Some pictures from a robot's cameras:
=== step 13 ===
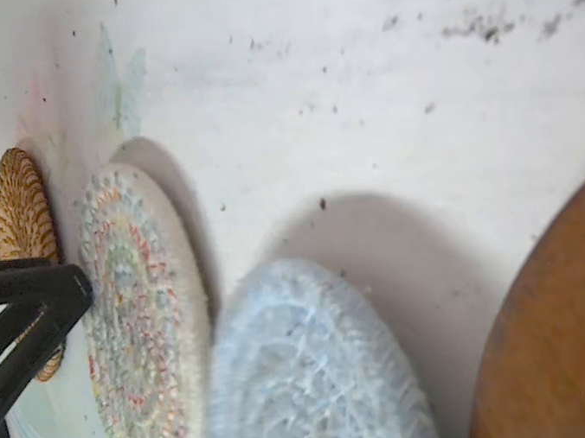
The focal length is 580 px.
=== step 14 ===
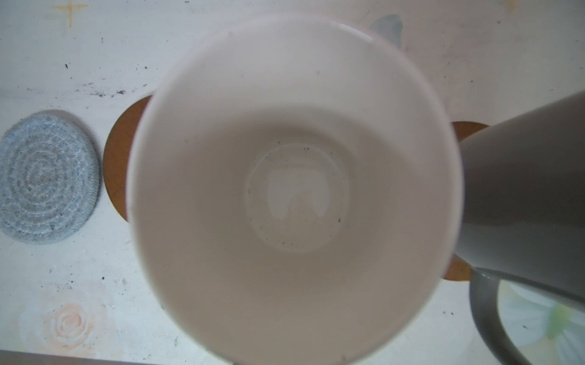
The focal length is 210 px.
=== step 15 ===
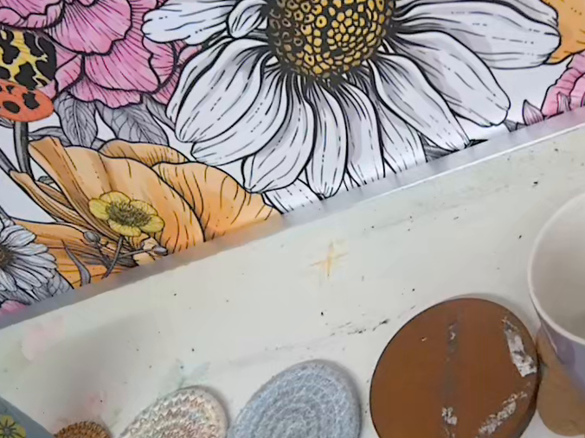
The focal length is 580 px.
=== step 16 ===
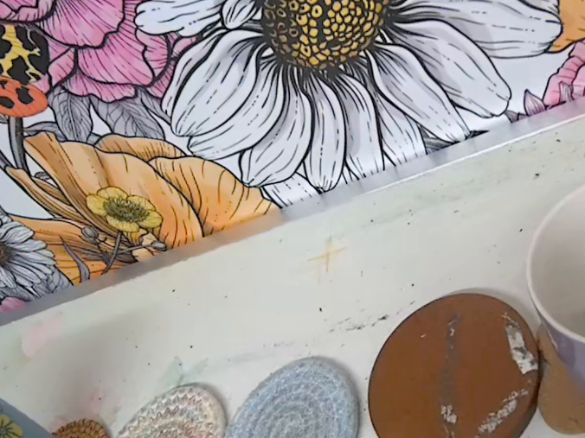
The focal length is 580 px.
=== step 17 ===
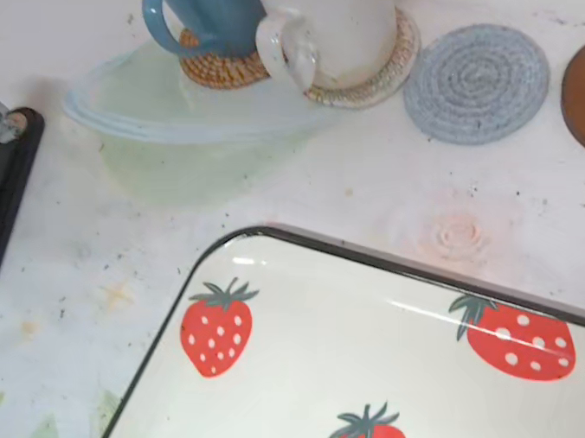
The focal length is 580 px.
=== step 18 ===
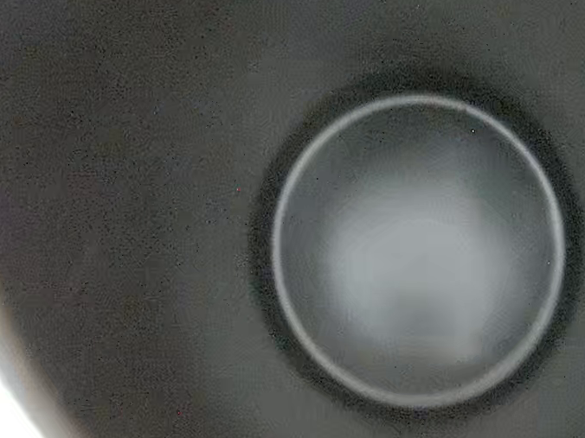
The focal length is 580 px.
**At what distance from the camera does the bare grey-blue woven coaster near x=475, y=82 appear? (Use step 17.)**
~435 millimeters

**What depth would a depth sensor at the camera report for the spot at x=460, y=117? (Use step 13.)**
~97 millimeters

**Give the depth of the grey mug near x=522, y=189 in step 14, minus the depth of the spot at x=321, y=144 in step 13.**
-59 millimeters

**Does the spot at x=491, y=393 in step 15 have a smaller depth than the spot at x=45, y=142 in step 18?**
no

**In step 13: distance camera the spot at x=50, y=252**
~294 millimeters

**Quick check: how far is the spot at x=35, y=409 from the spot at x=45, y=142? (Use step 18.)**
~27 millimeters

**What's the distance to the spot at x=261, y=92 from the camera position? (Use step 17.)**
~511 millimeters

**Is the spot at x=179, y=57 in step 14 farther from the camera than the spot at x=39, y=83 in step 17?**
no

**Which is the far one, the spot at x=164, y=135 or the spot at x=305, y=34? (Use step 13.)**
the spot at x=164, y=135

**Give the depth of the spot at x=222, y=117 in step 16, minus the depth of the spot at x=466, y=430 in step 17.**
214 millimeters

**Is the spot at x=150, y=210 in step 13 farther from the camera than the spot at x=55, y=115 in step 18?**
yes

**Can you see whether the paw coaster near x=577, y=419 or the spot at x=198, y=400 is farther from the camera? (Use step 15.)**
the spot at x=198, y=400

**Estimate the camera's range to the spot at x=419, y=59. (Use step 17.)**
~465 millimeters

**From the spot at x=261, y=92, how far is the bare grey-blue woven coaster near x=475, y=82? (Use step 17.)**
~175 millimeters

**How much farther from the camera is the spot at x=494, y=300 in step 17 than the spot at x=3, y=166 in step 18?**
271 millimeters

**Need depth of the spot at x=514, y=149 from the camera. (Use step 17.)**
~401 millimeters

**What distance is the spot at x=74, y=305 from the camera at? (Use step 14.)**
~182 millimeters

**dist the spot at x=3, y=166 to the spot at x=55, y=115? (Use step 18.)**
~9 millimeters

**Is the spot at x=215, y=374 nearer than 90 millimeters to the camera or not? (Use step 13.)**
no

